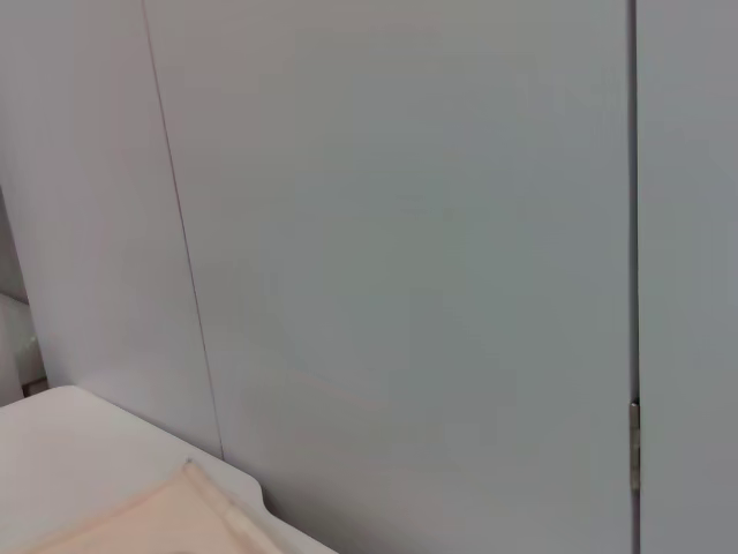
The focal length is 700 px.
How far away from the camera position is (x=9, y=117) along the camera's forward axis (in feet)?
2.686

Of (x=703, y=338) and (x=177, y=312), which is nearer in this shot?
(x=703, y=338)

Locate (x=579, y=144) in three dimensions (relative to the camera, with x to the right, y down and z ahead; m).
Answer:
(0.095, -0.063, 0.328)

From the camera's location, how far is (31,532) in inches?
22.81

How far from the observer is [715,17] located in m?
0.275

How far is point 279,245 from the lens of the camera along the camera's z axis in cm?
51.3

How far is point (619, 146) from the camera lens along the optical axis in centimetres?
31.5

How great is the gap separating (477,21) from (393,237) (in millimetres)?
136

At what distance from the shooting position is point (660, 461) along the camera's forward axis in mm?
340

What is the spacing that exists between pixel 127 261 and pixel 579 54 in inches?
20.62

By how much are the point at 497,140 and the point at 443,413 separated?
6.95 inches

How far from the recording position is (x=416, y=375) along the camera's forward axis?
447 mm

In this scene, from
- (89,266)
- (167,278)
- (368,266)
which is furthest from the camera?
(89,266)

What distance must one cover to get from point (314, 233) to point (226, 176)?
4.01 inches

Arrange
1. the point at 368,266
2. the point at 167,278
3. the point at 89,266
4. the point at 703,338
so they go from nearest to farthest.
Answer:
the point at 703,338
the point at 368,266
the point at 167,278
the point at 89,266

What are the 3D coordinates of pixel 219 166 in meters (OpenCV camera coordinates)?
(-0.121, -0.086, 0.540)

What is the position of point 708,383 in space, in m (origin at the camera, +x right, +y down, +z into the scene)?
(0.147, 0.047, 0.313)

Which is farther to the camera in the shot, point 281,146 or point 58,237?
point 58,237

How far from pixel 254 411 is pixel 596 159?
38.1cm

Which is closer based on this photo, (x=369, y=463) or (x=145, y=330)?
(x=369, y=463)

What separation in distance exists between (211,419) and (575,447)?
394 millimetres

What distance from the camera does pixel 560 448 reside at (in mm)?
381

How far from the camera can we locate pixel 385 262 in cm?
44.0
